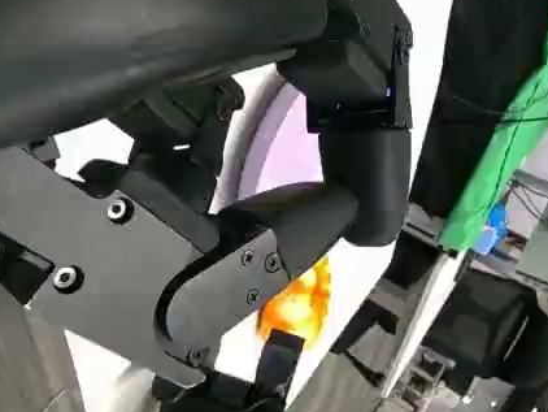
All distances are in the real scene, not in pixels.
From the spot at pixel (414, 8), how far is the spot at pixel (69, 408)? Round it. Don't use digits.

One hundred forty-four centimetres.

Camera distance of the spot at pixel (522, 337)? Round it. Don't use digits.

Two hundred thirteen centimetres.

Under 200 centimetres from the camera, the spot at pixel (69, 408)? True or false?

True.

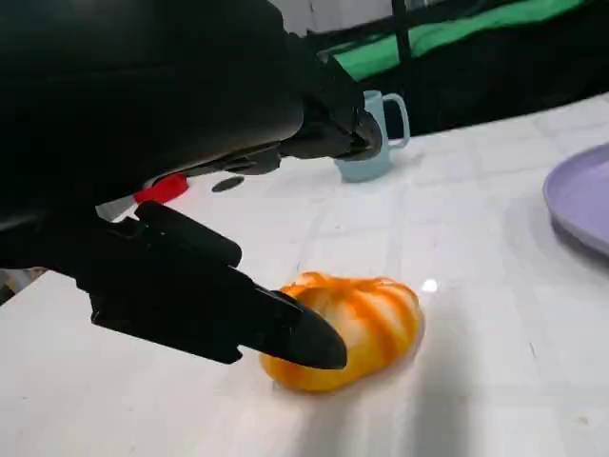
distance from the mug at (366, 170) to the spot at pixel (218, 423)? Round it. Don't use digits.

Thirty-five centimetres.

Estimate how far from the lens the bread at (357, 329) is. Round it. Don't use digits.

Twenty-two centimetres.

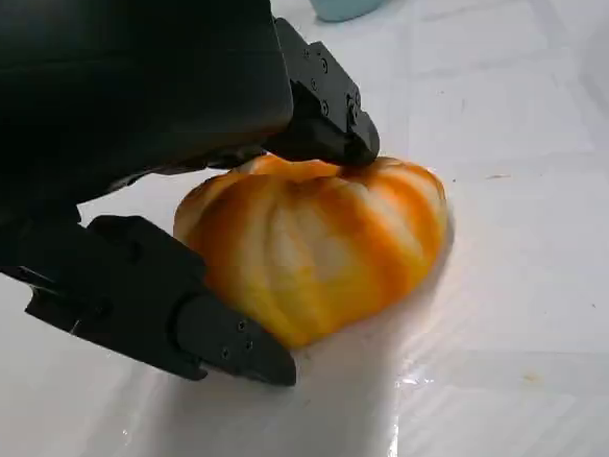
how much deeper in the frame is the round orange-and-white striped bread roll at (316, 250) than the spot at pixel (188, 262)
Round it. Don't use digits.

Four centimetres.

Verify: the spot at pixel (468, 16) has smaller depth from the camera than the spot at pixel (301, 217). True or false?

False.

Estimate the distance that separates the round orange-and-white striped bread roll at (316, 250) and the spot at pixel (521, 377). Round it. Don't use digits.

Seven centimetres.

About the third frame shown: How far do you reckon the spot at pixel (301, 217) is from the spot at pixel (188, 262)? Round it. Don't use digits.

Five centimetres.

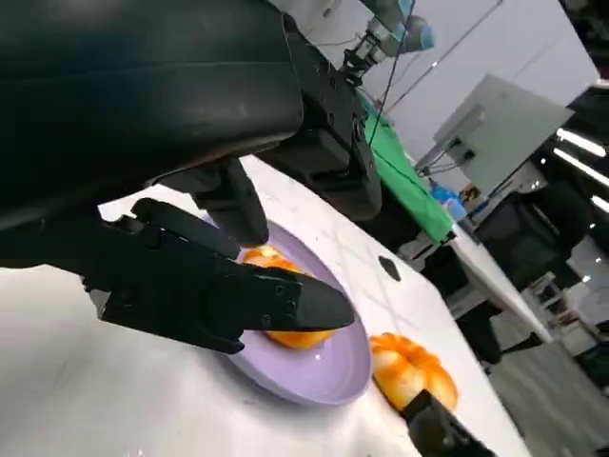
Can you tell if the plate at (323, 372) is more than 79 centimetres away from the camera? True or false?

False.

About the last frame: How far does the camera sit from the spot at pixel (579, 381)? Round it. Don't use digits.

Four hundred sixty centimetres.

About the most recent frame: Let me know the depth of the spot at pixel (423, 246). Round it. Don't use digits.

One hundred five centimetres.

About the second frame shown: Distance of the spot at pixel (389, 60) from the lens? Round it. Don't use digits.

Seventy-six centimetres.

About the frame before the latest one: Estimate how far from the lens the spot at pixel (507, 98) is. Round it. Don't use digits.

Twenty-two centimetres.

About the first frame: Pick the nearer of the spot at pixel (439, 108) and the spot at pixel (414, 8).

The spot at pixel (414, 8).

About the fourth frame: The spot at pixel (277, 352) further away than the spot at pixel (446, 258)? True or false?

False.

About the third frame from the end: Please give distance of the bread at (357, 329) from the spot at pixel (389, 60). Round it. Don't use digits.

Sixty-nine centimetres.

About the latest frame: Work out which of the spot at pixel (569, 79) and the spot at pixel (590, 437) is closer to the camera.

The spot at pixel (569, 79).

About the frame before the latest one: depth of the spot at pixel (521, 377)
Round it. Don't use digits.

Twelve centimetres.

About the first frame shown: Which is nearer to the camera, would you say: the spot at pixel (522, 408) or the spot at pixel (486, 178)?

The spot at pixel (486, 178).

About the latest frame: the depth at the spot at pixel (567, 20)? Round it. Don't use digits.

One hundred eighty-six centimetres.

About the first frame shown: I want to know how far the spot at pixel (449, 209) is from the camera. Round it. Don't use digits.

One hundred eight centimetres.

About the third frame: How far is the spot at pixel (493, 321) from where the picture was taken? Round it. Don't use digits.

Fourteen centimetres.

